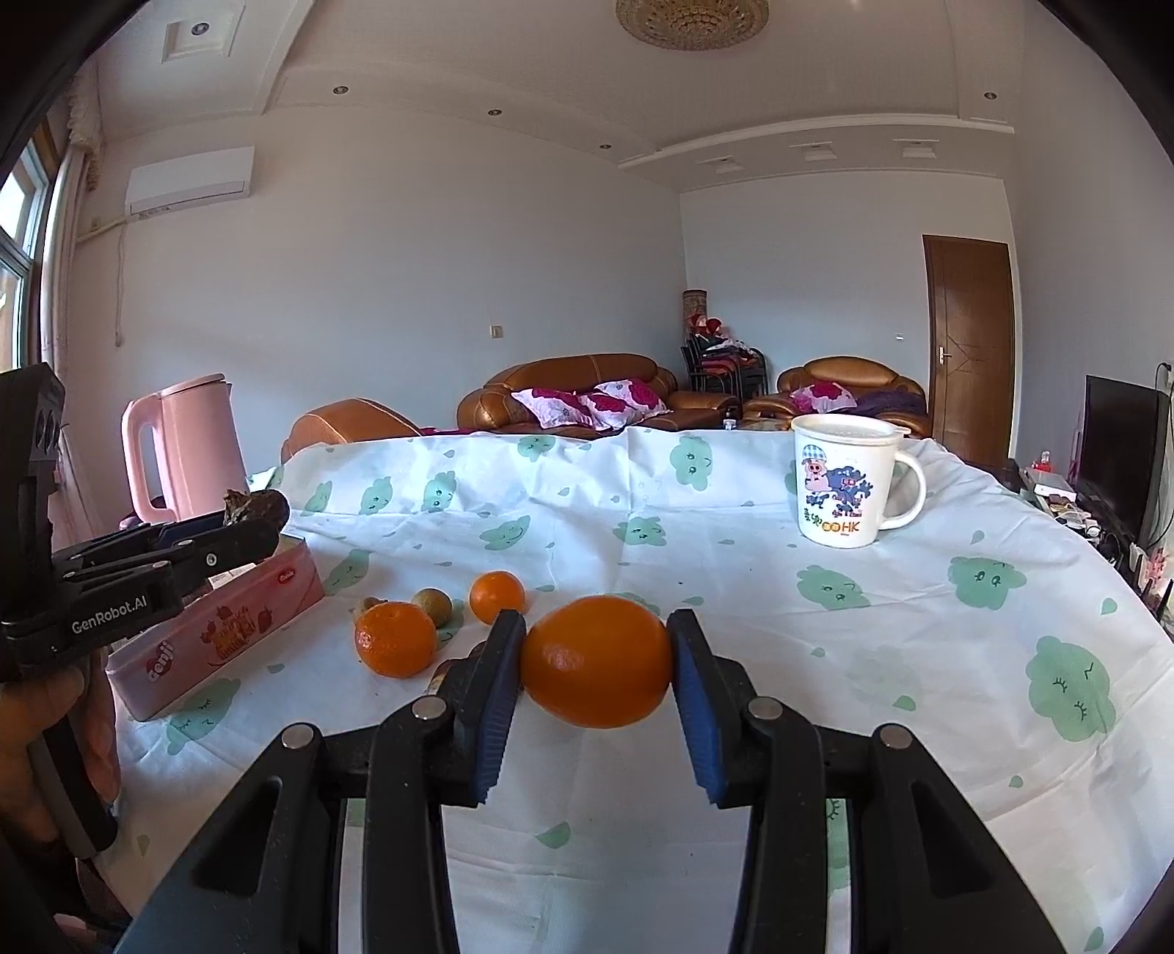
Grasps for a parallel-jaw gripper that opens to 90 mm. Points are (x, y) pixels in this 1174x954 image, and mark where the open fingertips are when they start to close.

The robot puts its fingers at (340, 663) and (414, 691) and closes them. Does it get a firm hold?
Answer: No

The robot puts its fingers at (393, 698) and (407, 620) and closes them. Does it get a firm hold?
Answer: Yes

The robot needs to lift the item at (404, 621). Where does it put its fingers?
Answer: [[345, 675], [460, 642]]

